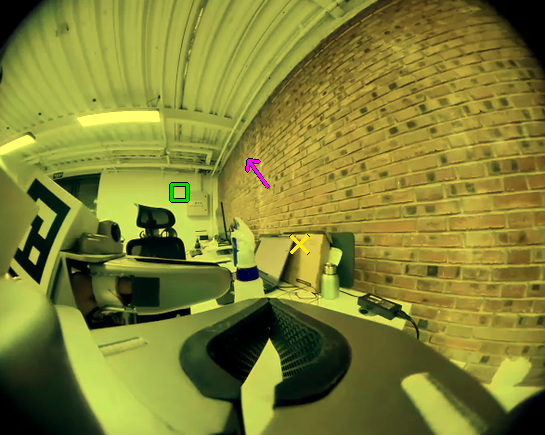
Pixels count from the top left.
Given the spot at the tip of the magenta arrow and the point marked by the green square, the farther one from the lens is the point marked by the green square.
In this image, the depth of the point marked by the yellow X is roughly 0.63 m.
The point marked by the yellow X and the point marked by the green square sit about 2.96 m from each other.
